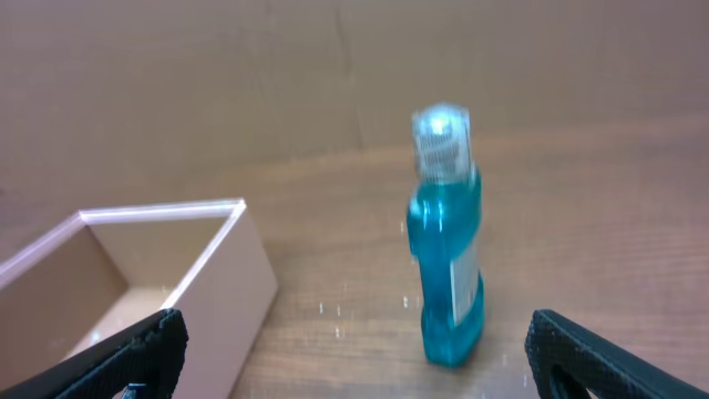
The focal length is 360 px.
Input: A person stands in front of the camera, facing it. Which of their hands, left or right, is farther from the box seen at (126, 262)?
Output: left
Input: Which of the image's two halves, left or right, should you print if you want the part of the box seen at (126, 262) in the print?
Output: left
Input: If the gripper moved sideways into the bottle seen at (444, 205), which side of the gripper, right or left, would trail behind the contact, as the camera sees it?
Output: left
